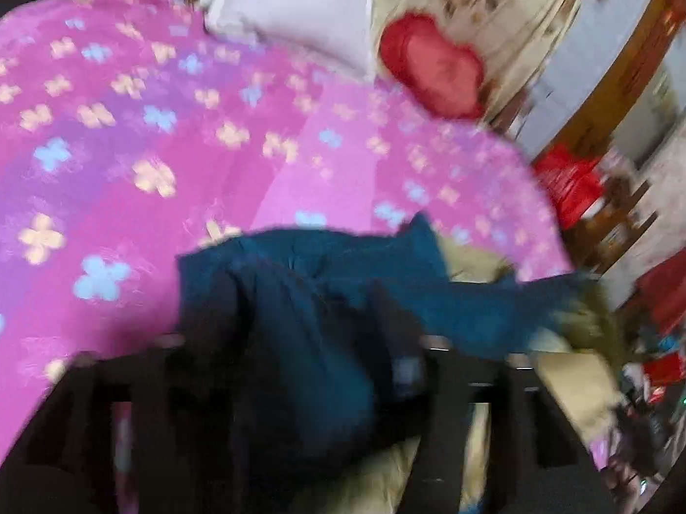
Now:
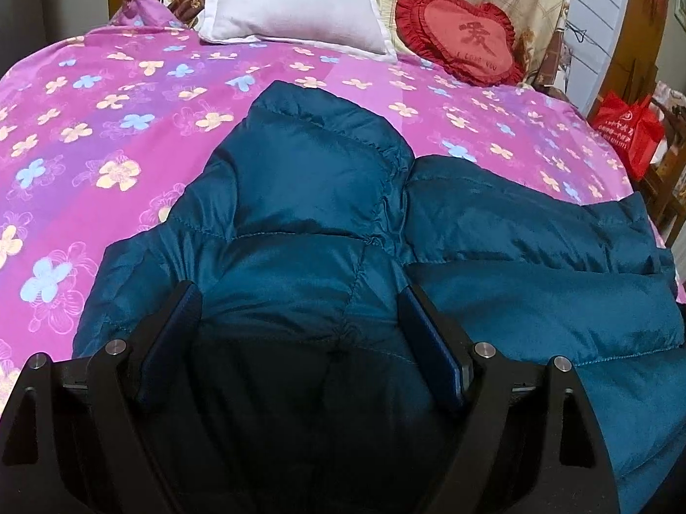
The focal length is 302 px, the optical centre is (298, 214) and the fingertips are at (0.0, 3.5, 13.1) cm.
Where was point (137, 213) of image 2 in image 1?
[181, 221]
